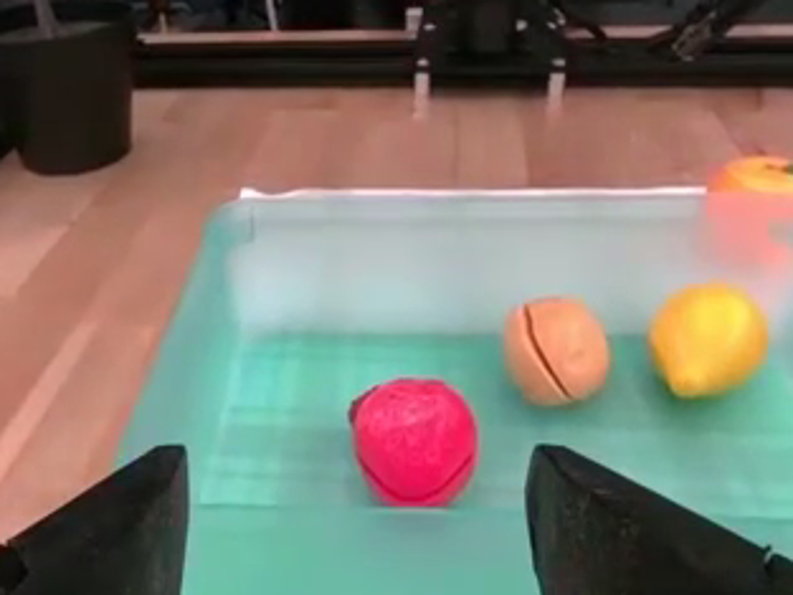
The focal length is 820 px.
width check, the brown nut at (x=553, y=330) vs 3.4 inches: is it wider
nope
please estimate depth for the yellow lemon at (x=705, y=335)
12.4 inches
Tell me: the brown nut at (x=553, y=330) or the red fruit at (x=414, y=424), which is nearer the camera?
the red fruit
